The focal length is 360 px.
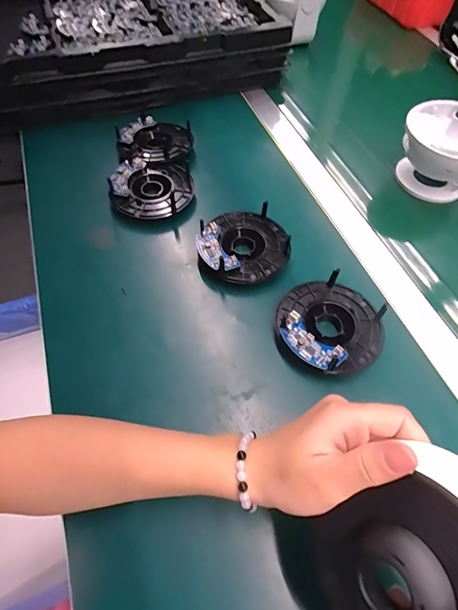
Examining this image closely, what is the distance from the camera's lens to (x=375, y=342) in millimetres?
346

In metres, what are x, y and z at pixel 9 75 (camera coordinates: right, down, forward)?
(-0.269, -0.282, 0.447)

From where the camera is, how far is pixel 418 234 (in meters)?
0.72

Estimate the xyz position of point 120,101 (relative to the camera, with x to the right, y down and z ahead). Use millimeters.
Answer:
(-157, -294, 526)

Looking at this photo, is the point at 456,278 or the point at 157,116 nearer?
the point at 157,116

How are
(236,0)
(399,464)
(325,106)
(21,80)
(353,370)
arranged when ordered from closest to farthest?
(399,464)
(353,370)
(21,80)
(236,0)
(325,106)

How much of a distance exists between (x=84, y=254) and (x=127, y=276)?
6.2 cm

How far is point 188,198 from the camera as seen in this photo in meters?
0.44

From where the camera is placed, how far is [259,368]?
0.34 m

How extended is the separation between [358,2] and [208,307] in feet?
3.19

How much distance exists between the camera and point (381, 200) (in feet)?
2.44

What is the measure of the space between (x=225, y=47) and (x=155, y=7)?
0.14 meters

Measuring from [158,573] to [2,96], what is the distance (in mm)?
568

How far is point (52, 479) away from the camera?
0.24 meters

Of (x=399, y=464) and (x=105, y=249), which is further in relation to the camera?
(x=105, y=249)

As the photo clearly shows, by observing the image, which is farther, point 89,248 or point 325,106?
point 325,106

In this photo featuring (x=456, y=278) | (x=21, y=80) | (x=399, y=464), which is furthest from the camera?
(x=456, y=278)

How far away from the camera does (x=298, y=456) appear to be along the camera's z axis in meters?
0.20

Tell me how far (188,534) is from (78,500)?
88 millimetres

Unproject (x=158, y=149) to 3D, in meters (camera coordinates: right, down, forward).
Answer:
(-0.095, -0.209, 0.487)

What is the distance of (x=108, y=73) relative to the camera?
48.4cm

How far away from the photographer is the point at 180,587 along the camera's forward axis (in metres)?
0.26

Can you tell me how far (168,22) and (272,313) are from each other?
1.609 feet
